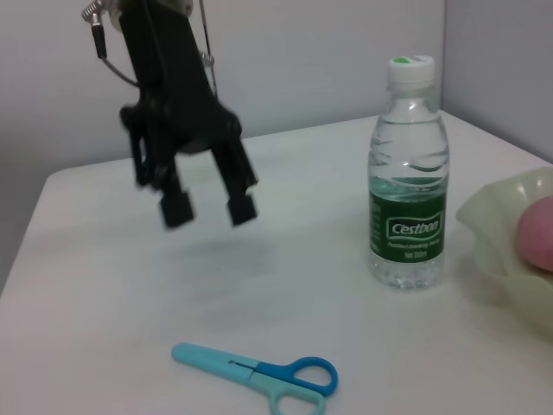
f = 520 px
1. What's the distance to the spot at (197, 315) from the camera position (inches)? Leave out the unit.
16.5
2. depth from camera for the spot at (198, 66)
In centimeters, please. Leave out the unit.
37.0
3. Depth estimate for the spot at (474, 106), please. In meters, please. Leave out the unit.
0.781
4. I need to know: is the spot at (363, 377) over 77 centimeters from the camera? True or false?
false
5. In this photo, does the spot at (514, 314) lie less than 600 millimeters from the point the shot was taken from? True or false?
true
